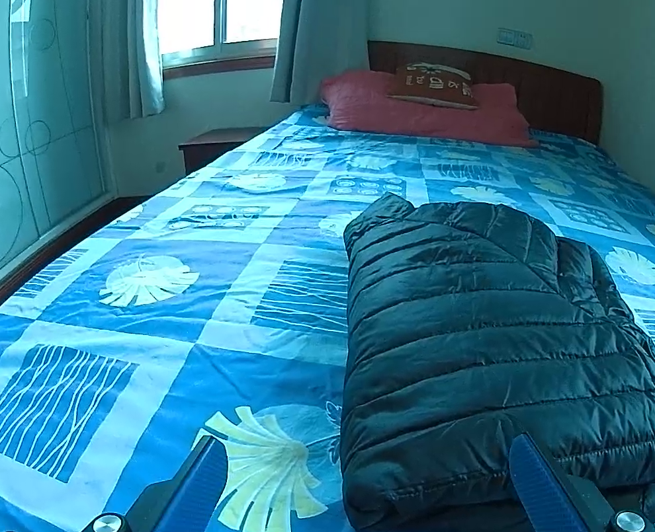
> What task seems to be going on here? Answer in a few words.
Folding or handling a jacket
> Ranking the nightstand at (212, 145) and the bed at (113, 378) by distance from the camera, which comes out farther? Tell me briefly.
It would be the nightstand.
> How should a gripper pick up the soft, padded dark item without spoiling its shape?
Grip gently and keep it folded
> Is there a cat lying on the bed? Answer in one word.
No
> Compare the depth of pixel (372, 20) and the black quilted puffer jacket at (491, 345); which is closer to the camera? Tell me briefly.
Looks like the black quilted puffer jacket at (491, 345).
